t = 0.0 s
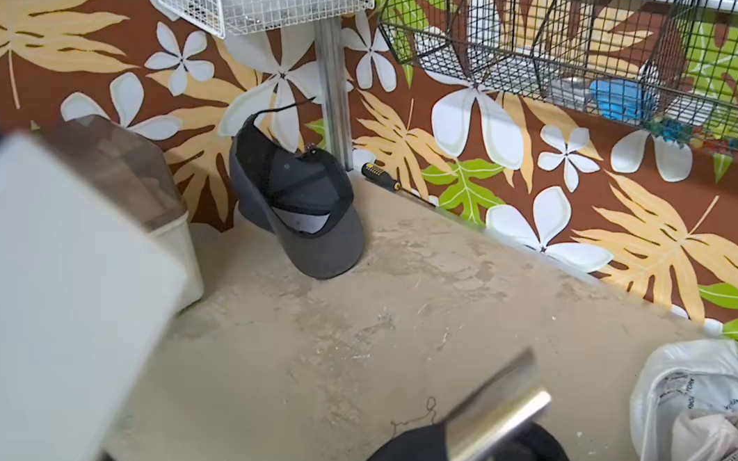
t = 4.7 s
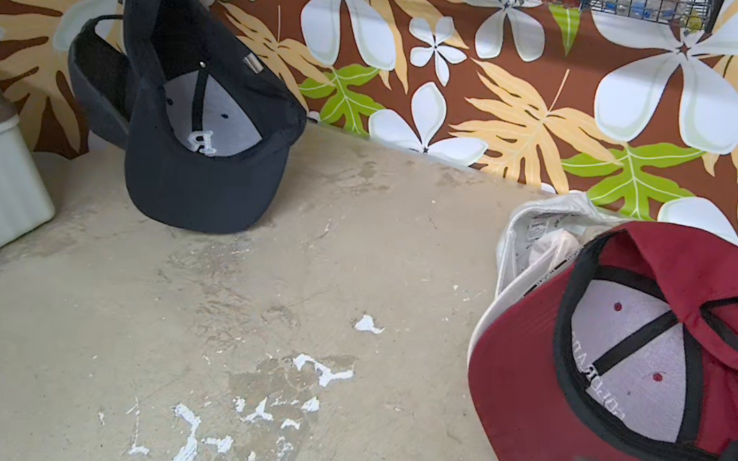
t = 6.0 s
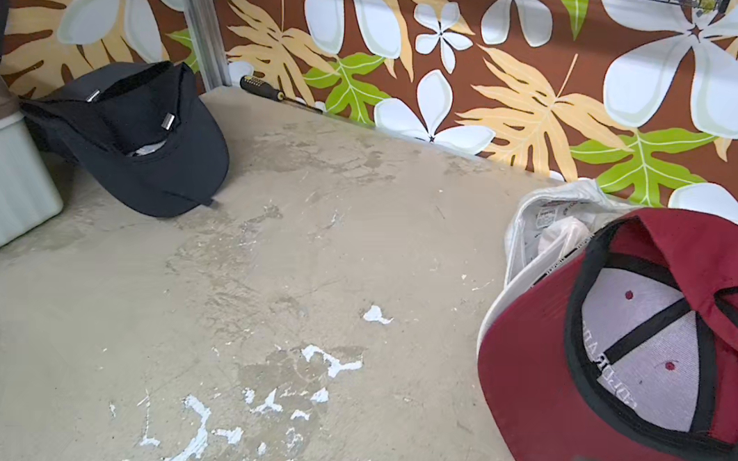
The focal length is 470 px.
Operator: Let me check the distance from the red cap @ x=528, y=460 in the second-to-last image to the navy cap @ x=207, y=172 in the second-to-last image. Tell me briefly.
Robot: Close to 18.1 inches.
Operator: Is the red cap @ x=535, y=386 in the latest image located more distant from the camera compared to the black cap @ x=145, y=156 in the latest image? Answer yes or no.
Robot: no
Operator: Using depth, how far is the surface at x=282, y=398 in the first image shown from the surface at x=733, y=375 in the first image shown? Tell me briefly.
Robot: Best guess: 19.0 inches.
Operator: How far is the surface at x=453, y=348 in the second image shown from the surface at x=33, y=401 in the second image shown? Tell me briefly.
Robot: I get 15.0 inches.
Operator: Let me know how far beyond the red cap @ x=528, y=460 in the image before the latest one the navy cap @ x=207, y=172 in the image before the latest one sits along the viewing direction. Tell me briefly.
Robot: Just about 9.3 inches.
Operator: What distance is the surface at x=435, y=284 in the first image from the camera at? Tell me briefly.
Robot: It's about 27.1 inches away.
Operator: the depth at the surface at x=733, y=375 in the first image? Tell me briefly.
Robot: Maybe 16.4 inches.
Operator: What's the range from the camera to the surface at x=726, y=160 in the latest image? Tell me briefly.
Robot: Roughly 21.3 inches.
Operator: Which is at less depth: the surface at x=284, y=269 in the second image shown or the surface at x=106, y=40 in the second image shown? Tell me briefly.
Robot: It looks like the surface at x=284, y=269 in the second image shown is nearer.
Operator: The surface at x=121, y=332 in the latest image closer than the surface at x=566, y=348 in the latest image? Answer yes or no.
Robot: no
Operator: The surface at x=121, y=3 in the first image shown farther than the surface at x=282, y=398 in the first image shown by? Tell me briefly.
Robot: The surface at x=121, y=3 in the first image shown sits 4.5 inches further back.
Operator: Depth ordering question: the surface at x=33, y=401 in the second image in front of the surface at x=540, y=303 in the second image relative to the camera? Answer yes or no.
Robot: no
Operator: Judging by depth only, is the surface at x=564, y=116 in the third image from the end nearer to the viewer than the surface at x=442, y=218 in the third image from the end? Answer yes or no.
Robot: yes
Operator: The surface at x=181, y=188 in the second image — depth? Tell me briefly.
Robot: Roughly 23.9 inches.
